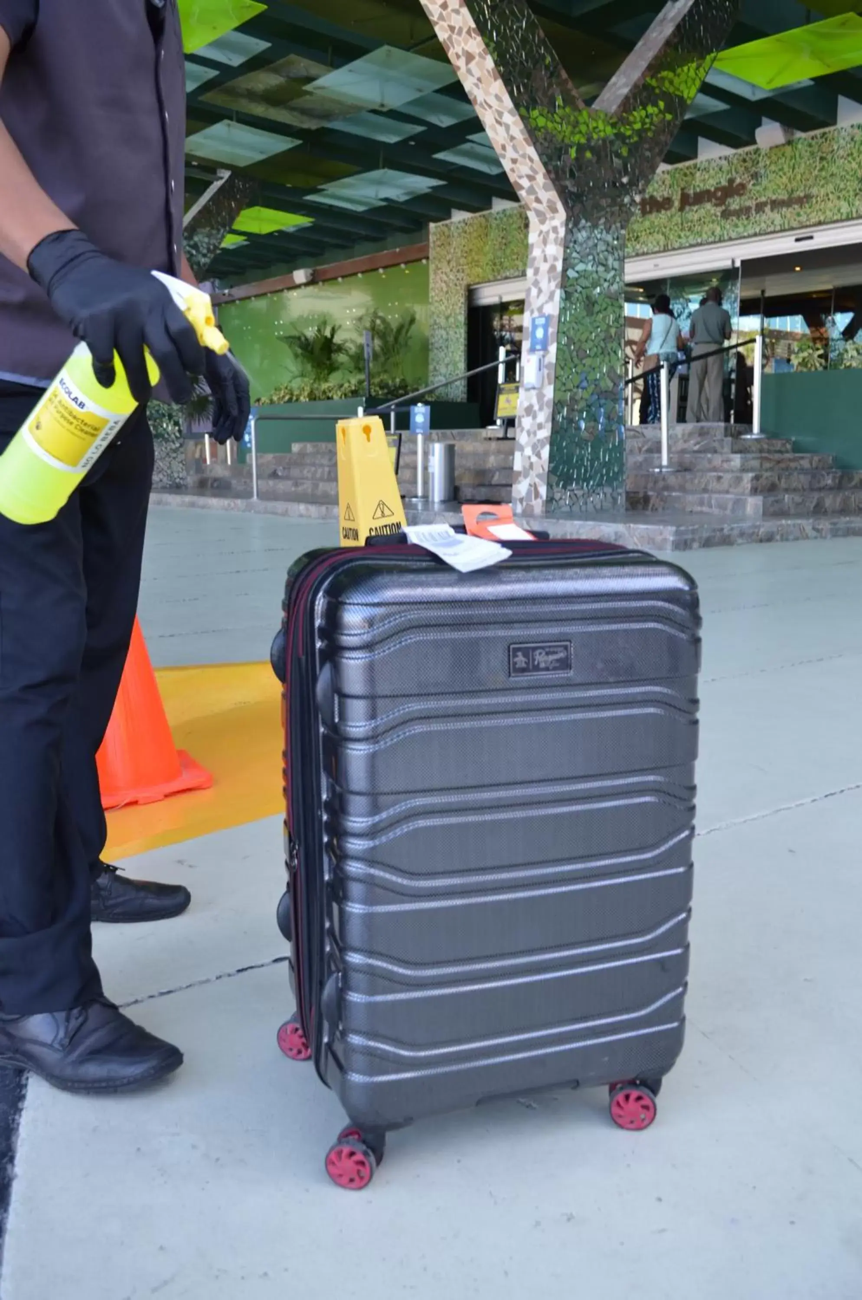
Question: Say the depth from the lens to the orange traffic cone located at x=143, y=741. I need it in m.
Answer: 3.44

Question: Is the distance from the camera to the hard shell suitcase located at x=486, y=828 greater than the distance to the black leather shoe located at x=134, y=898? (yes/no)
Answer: no

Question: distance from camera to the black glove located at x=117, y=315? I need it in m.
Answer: 1.96

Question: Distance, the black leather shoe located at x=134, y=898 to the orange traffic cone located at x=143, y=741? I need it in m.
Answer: 0.71

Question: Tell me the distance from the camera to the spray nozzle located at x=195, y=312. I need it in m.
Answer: 2.01

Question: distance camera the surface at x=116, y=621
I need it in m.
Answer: 2.55

